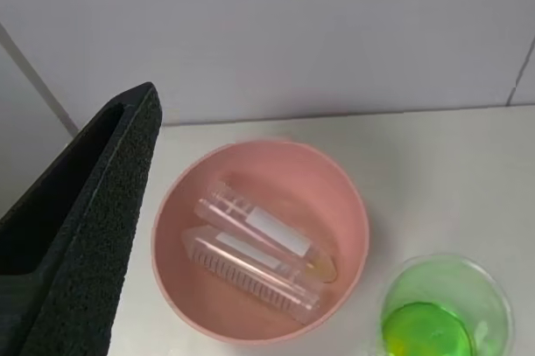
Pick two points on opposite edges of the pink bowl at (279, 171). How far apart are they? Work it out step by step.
Real size: about 14.7 cm
Edges: (260, 140), (260, 344)
Size in the image = 344 - 140 = 204 px
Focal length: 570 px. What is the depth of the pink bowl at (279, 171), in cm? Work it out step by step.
Distance = focal length * real size / size in the image = 570 * 14.7 / 204 = 41.1 cm
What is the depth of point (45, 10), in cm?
38.0
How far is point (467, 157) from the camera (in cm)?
51.1
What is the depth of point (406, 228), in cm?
47.7
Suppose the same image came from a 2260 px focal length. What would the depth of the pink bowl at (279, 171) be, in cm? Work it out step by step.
Distance = focal length * real size / size in the image = 2260 * 14.7 / 204 = 162.9 cm
